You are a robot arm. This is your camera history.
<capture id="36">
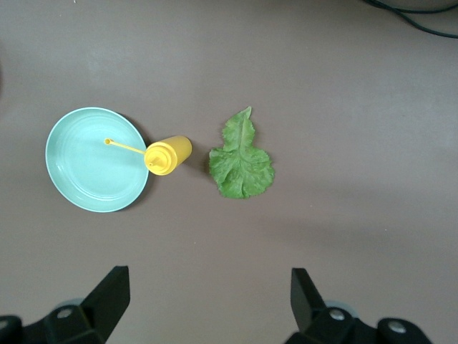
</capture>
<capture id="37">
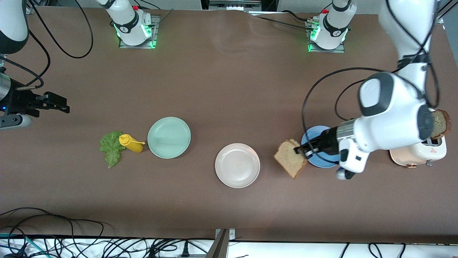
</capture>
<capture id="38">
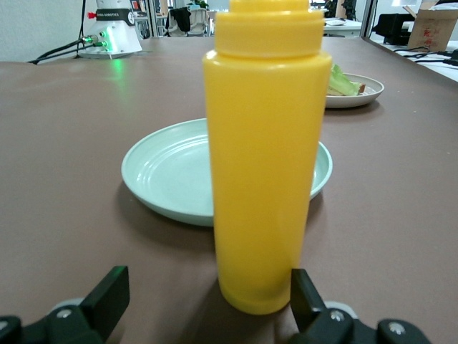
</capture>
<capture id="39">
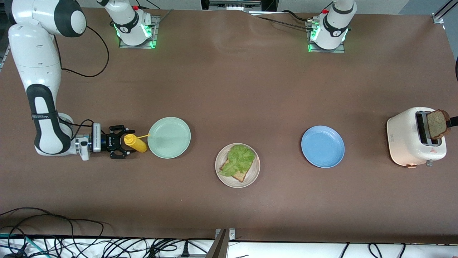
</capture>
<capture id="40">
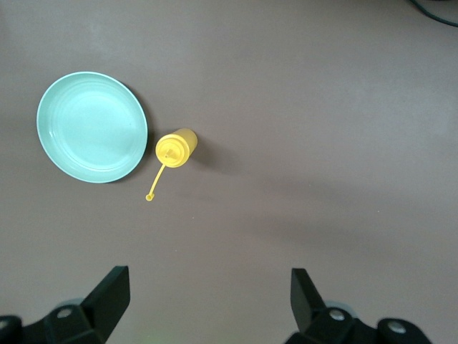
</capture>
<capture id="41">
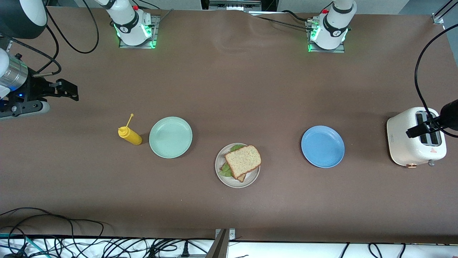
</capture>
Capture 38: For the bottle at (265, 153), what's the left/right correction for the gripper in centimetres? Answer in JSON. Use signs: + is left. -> {"left_cm": -2.3}
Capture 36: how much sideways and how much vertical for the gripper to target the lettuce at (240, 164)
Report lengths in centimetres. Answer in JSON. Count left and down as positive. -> {"left_cm": -3.3, "down_cm": -3.4}
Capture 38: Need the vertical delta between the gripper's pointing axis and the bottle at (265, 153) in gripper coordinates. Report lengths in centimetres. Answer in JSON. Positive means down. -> {"down_cm": -7.3}
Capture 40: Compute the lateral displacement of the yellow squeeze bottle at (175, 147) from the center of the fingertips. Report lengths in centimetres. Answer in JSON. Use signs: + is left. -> {"left_cm": 6.4}
